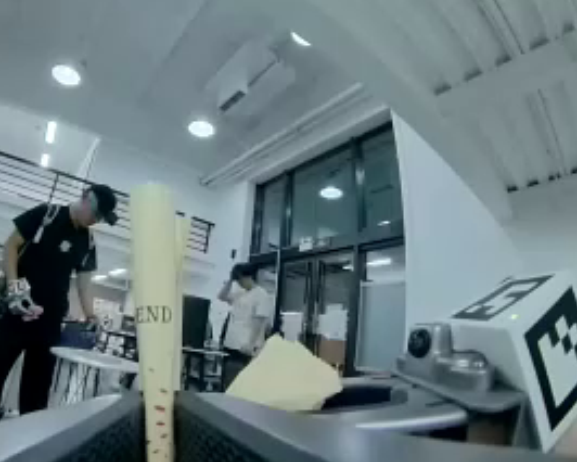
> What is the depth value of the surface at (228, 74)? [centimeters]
The camera is 513.2 centimeters from the surface at (228, 74).
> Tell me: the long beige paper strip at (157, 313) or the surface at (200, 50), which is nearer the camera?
The long beige paper strip at (157, 313) is closest.
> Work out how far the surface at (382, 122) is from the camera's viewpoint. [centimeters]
It's roughly 531.3 centimeters from the lens.
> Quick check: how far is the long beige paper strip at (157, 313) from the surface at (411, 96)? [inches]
Best guess: 90.4 inches.
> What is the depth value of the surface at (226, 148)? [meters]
Roughly 6.857 meters from the viewpoint.
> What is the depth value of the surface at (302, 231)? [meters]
Close to 6.086 meters.
